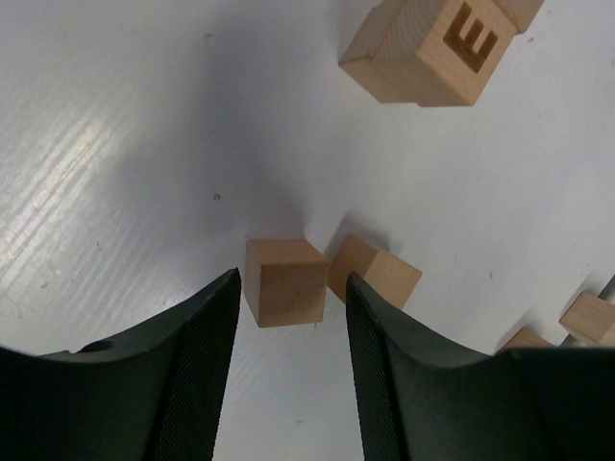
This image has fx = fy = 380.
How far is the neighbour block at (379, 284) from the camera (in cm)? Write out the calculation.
Physical size ≈ 4.1 cm
Edge pixels: (333, 259), (407, 299)
Size in pixels = √((407 − 333)² + (299 − 259)²) = 84 px
Depth = focal length × physical size / size in pixels = 380 × 4.1 / 84 = 18.5 cm
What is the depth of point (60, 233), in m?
0.148
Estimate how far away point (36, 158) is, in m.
0.138
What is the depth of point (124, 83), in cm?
14.1
